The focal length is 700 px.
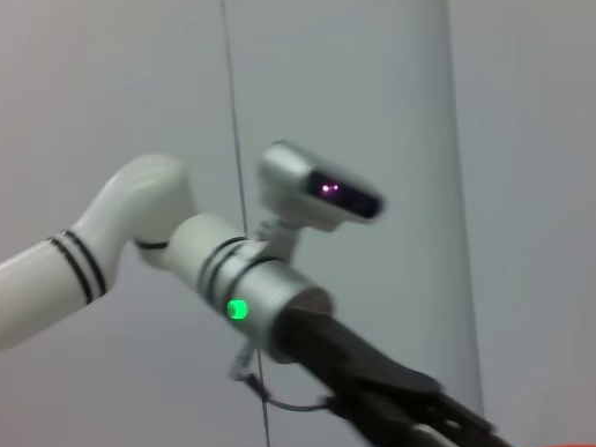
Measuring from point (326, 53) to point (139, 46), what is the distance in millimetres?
215

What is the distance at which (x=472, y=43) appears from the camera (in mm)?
797

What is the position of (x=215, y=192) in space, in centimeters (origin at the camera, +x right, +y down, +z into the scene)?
(-9.7, -3.7, 83.0)

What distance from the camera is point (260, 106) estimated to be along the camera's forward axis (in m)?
0.832

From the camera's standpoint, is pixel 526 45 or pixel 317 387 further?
pixel 317 387

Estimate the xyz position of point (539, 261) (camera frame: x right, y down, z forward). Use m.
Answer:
(0.260, 0.041, 0.747)

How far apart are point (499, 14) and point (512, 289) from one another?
0.304m

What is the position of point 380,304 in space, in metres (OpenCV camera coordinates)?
(0.104, 0.102, 0.879)

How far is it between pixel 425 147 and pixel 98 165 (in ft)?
1.284

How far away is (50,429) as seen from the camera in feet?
2.676

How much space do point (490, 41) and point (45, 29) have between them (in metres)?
0.487

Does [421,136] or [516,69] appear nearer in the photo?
[516,69]

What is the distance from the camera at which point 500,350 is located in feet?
2.757

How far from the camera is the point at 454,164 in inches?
34.63

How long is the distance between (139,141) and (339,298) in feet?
0.998

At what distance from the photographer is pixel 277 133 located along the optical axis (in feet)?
2.748

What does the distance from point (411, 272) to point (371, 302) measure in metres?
0.064

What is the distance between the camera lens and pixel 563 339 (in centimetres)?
72.4

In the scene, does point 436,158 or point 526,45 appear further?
point 436,158

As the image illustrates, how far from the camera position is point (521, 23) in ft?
2.378

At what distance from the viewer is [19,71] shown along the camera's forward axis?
786mm
